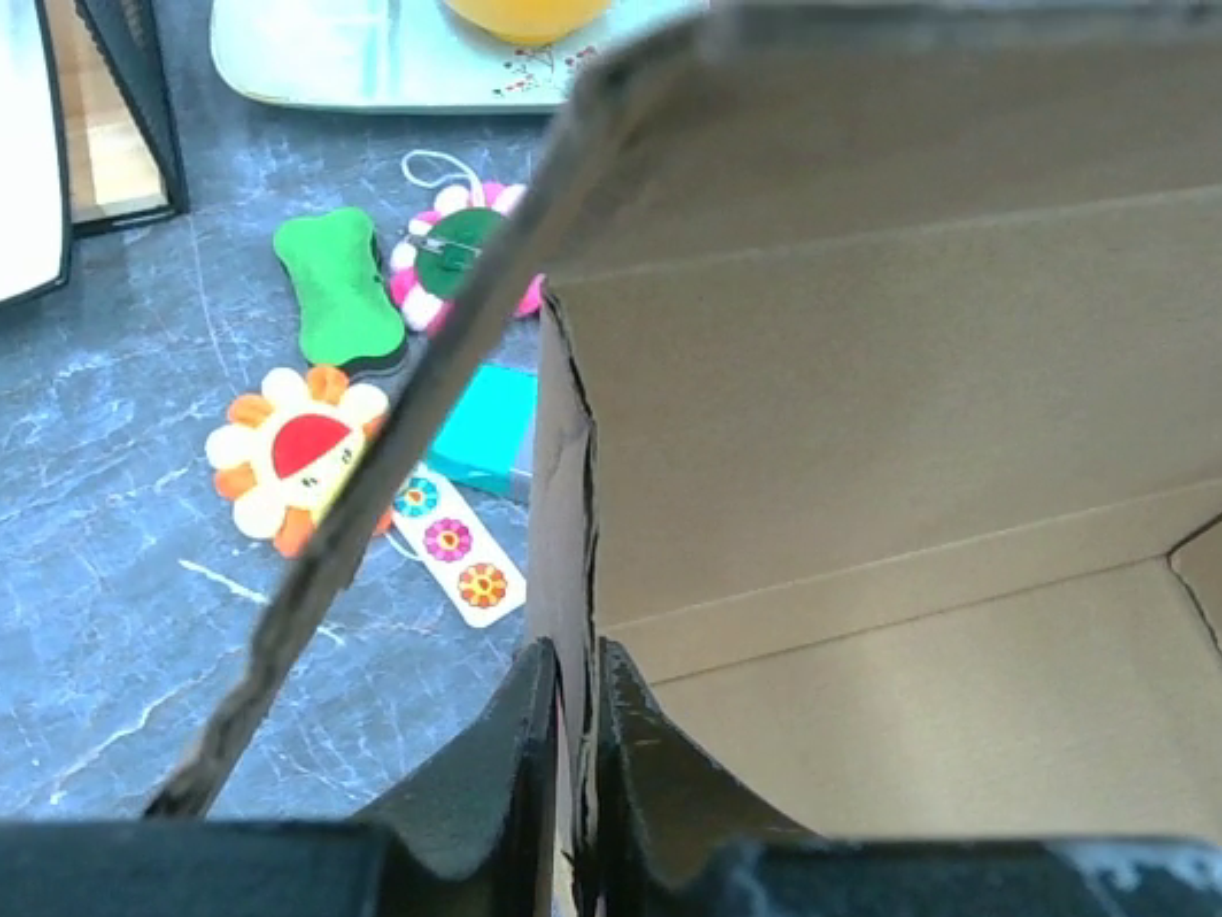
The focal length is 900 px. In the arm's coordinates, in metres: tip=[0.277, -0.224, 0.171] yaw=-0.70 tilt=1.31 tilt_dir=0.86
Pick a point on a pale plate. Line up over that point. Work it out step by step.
Pale plate: at (336, 56)
Spot straight below the gripper: (553, 812)
Gap right in the image ≈ -0.103 m
Gap up in the image ≈ 0.325 m
Image right, in the arm's axes = (cos(yaw), sin(yaw)) = (cos(-0.70), sin(-0.70)) = (0.765, -0.644)
Image up, in the arm's axes = (-sin(yaw), cos(yaw)) = (0.644, 0.765)
Move = gap right × image right + gap up × image up = -0.103 × (0.765, -0.644) + 0.325 × (0.644, 0.765) = (0.131, 0.315) m
Goal = tip + move = (0.277, -0.224) + (0.131, 0.315) = (0.408, 0.091) m
Distance to move = √(0.131² + 0.315²) = 0.341 m
Already lined up (within 0.02 m)? 0.341 ≥ 0.02, so no
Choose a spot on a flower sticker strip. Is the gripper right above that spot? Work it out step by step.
Flower sticker strip: at (474, 573)
Spot straight below the gripper: (553, 812)
Gap right in the image ≈ -0.029 m
Gap up in the image ≈ 0.083 m
Image right, in the arm's axes = (cos(yaw), sin(yaw)) = (cos(-0.70), sin(-0.70)) = (0.765, -0.644)
Image up, in the arm's axes = (-sin(yaw), cos(yaw)) = (0.644, 0.765)
Move = gap right × image right + gap up × image up = -0.029 × (0.765, -0.644) + 0.083 × (0.644, 0.765) = (0.031, 0.082) m
Goal = tip + move = (0.277, -0.224) + (0.031, 0.082) = (0.308, -0.142) m
Distance to move = √(0.031² + 0.082²) = 0.088 m
Lined up (within 0.02 m)? 0.088 ≥ 0.02, so no
